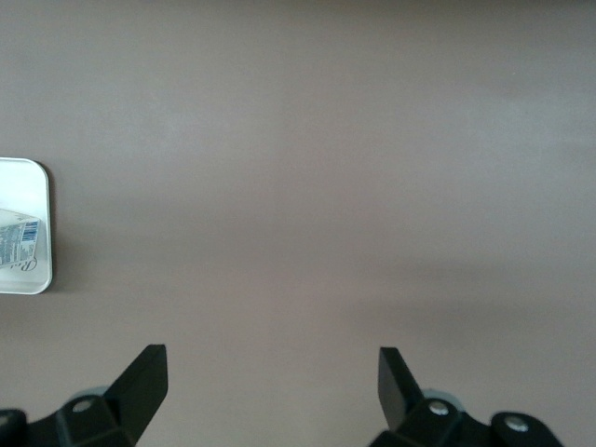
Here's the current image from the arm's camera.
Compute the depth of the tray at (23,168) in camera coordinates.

562 millimetres

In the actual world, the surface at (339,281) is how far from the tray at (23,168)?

532 millimetres

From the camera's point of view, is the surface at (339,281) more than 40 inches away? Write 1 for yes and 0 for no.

0

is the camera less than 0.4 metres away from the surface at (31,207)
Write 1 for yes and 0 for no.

0

